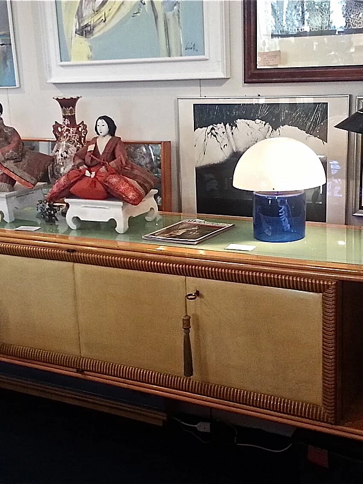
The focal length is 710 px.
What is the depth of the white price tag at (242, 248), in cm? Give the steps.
Opposite edges: (226, 246), (254, 249)
Real size ≈ 8.4 cm
Size in pixels = sqrt((254 - 226)^2 + (249 - 246)^2) = 28 px
Depth = focal length * real size / size in pixels = 710 * 8.4 / 28 = 213.0 cm
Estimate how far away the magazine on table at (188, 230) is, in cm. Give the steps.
Opposite edges: (142, 237), (233, 225)
Real size ≈ 29.8 cm
Size in pixels = sqrt((233 - 142)^2 + (237 - 225)^2) = 92 px
Depth = focal length * real size / size in pixels = 710 * 29.8 / 92 = 230.0 cm
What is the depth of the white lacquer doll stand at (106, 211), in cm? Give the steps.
Opposite edges: (65, 218), (158, 209)
Real size ≈ 31.9 cm
Size in pixels = sqrt((158 - 65)^2 + (218 - 209)^2) = 93 px
Depth = focal length * real size / size in pixels = 710 * 31.9 / 93 = 243.5 cm
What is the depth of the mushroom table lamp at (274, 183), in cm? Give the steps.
Opposite edges: (279, 137), (279, 242)
Real size ≈ 31.9 cm
Size in pixels = 242 - 137 = 105 px
Depth = focal length * real size / size in pixels = 710 * 31.9 / 105 = 215.7 cm
